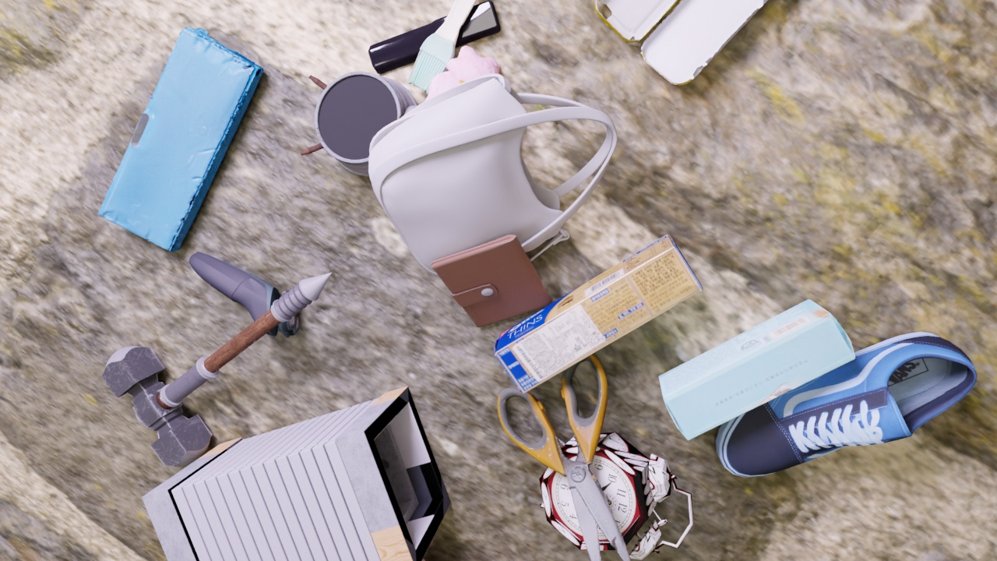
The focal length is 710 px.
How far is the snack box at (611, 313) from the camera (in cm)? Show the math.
Edge pixels: (504, 368), (685, 259)
True size ≈ 21.1 cm
Apparent size = √((685 - 504)² + (368 - 259)²) = 211 px
Depth = focal length × true size / apparent size = 710 × 21.1 / 211 = 71.0 cm
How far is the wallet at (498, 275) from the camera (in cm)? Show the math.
Edge pixels: (452, 297), (534, 268)
True size ≈ 8.6 cm
Apparent size = √((534 - 452)² + (297 - 268)²) = 87 px
Depth = focal length × true size / apparent size = 710 × 8.6 / 87 = 70.2 cm
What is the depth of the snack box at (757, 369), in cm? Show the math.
Edge pixels: (667, 410), (840, 325)
True size ≈ 18.5 cm
Apparent size = √((840 - 667)² + (410 - 325)²) = 193 px
Depth = focal length × true size / apparent size = 710 × 18.5 / 193 = 68.1 cm
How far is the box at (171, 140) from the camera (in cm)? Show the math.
Edge pixels: (225, 46), (136, 234)
True size ≈ 22.4 cm
Apparent size = √((225 - 136)² + (234 - 46)²) = 208 px
Depth = focal length × true size / apparent size = 710 × 22.4 / 208 = 76.5 cm
